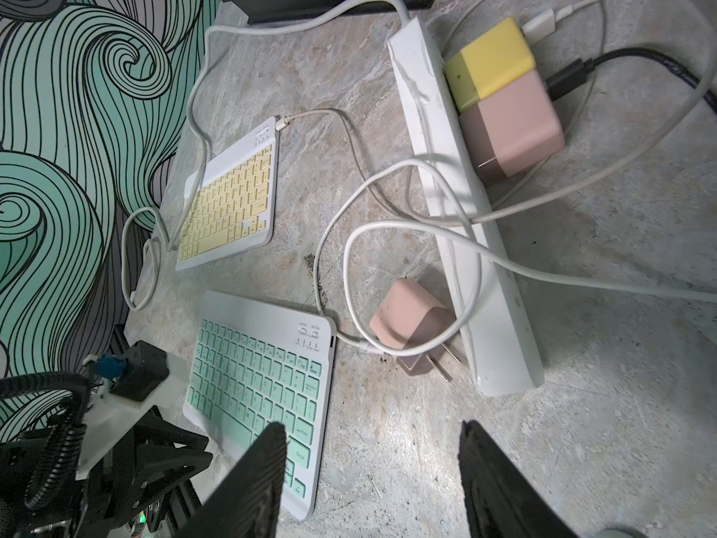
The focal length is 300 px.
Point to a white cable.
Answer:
(351,342)

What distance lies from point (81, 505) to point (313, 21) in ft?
1.528

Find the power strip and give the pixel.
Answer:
(454, 210)

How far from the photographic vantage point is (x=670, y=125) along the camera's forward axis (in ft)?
0.447

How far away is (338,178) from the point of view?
28.1 cm

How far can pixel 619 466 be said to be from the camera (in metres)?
0.134

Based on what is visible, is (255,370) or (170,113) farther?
(170,113)

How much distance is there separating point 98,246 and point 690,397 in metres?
0.800

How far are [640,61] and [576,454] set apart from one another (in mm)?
187

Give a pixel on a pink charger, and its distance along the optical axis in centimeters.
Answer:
[407,320], 18.3 centimeters

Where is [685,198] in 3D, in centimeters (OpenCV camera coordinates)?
(14.8, -3.0, 13.2)

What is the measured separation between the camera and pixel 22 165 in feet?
1.634

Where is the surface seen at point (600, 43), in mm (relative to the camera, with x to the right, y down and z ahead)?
(134, -116, 162)

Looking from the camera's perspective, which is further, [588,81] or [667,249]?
[588,81]

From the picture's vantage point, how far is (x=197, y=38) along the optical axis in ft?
1.975

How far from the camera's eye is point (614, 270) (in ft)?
0.474

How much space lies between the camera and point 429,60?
0.182 meters

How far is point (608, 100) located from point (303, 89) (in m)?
0.292

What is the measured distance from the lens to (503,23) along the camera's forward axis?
175 mm

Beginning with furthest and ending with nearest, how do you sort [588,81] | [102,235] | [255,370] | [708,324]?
1. [102,235]
2. [255,370]
3. [588,81]
4. [708,324]

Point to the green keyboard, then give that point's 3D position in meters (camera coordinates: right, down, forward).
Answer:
(253, 381), at (-0.106, 0.107, 0.312)
